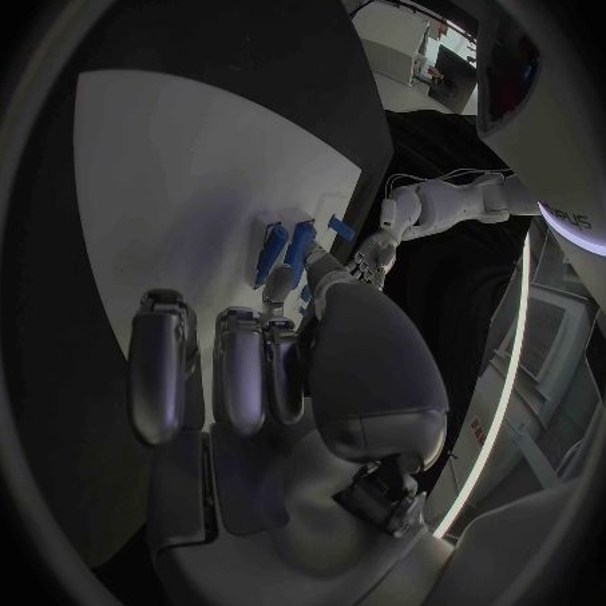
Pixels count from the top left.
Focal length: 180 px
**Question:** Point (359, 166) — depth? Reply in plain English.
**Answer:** It's 0.294 metres away.

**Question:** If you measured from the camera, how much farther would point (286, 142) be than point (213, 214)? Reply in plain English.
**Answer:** Point (286, 142) sits 0.020 metres further back.

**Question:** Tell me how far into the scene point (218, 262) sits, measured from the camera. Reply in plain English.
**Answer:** Roughly 0.124 metres.

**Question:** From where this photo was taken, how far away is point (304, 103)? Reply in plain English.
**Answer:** Point (304, 103) sits about 0.107 metres away.

